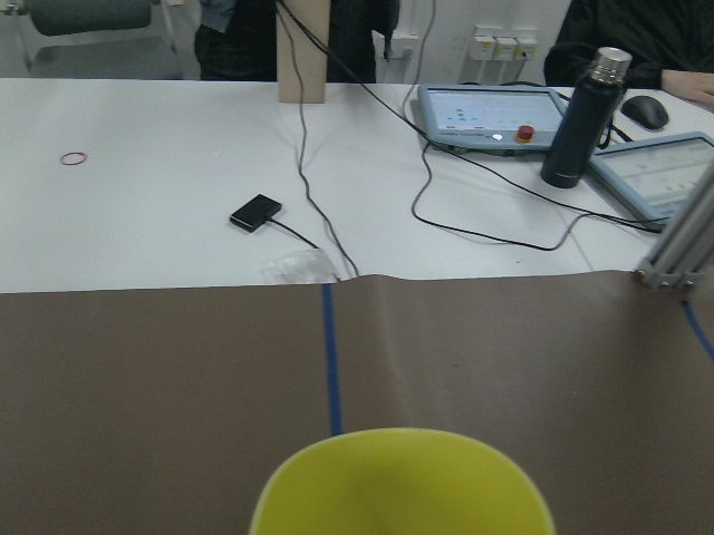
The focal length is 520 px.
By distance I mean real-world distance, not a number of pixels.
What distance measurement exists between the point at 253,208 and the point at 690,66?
3.295ft

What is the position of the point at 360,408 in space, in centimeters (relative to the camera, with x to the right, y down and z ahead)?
(0.3, 11.9, 44.3)

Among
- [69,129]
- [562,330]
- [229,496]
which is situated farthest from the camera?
[69,129]

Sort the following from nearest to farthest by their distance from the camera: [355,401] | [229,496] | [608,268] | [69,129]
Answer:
[229,496] → [355,401] → [608,268] → [69,129]

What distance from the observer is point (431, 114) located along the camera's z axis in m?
0.864

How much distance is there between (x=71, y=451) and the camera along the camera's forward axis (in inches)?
15.43

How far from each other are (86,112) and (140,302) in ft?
1.621

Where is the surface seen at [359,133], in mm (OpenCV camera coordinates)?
(4, -226, 856)

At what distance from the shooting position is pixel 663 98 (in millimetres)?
1039

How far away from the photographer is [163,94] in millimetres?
886

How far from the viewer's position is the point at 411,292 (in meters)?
0.539

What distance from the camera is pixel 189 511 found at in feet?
1.226

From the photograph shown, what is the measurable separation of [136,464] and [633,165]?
80.5cm

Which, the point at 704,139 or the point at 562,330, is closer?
the point at 562,330

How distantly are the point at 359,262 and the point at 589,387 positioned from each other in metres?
0.283

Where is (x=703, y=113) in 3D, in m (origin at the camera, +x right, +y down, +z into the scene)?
(0.684, -0.310, 1.017)

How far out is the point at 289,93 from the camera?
888 millimetres

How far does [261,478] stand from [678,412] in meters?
0.379

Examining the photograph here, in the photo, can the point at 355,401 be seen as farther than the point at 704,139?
No

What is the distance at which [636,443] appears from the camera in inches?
17.68

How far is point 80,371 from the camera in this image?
0.440 m

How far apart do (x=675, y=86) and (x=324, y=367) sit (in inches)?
39.84

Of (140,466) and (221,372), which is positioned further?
(221,372)
